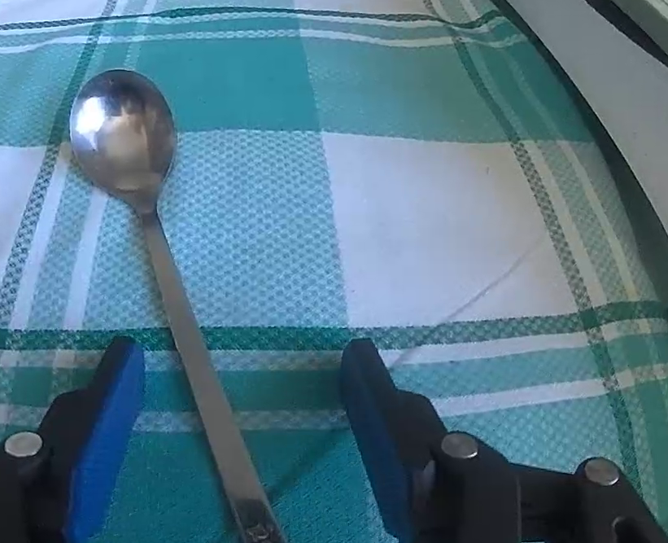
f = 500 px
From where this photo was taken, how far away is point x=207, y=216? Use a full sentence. From where the picture was taken, point x=207, y=216 is about 14.5 cm away.
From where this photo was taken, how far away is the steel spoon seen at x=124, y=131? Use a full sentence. From where the picture was taken, the steel spoon seen at x=124, y=131 is about 13.8 cm away.
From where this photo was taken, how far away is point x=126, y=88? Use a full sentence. From where the picture was taken, point x=126, y=88 is about 13.8 cm away.
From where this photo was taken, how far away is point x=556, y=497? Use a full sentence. From where the picture was taken, point x=556, y=497 is about 7.7 cm away.
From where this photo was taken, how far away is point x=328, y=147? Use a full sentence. From where the picture was taken, point x=328, y=147 is about 16.9 cm away.
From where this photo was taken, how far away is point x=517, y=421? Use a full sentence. From where the picture was taken, point x=517, y=421 is about 12.3 cm away.
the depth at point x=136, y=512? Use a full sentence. Point x=136, y=512 lies at roughly 9.7 cm from the camera.
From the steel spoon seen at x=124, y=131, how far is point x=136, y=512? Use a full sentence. The steel spoon seen at x=124, y=131 and point x=136, y=512 are 10.8 cm apart.
